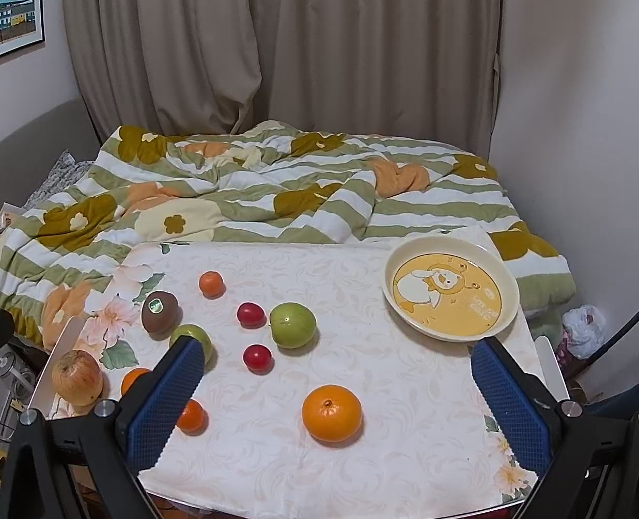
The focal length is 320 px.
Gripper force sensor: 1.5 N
Operator: At what distance from the camera does the green-striped flowered quilt near 258,192 appear? Answer in millimeters. Digits only.
Robot: 969
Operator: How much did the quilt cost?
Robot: Can't tell from the photo
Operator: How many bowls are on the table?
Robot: One
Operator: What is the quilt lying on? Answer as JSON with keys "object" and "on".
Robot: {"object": "quilt", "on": "bed"}
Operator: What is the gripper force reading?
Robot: 1.5 N
